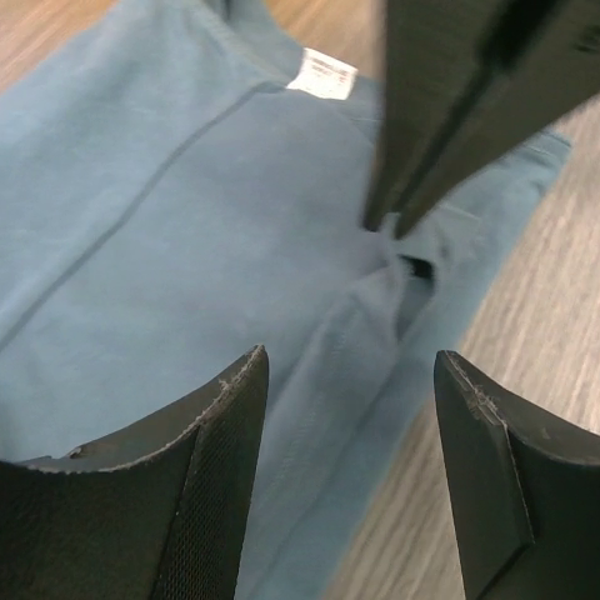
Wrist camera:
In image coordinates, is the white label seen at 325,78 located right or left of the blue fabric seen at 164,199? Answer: right
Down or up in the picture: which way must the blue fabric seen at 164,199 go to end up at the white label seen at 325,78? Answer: up
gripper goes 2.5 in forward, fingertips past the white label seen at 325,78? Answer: no
